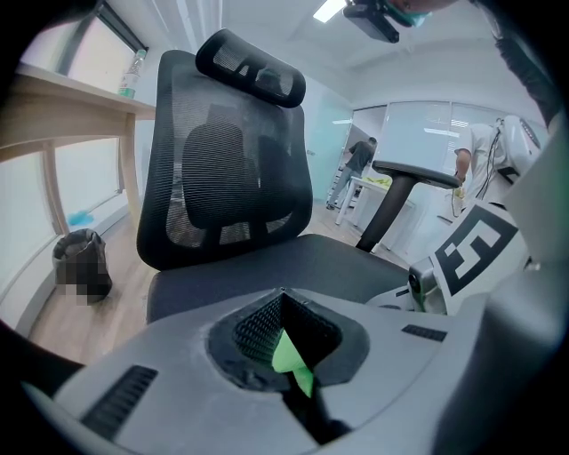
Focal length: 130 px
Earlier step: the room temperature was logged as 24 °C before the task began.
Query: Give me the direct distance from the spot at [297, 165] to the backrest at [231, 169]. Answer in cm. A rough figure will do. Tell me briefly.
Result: Best guess: 23 centimeters.
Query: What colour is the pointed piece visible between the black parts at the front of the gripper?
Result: The pointed piece is bright green.
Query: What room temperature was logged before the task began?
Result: The logged room temperature was 24 °C.
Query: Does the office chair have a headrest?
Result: Yes, there is a black headrest at the top of the chair.
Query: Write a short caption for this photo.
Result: A wrist-camera view of a black mesh office chair in a bright room with people in the background.
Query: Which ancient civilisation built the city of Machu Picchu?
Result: The Inca
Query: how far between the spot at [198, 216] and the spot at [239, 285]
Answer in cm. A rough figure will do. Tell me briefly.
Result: Somewhere around 16 centimeters.
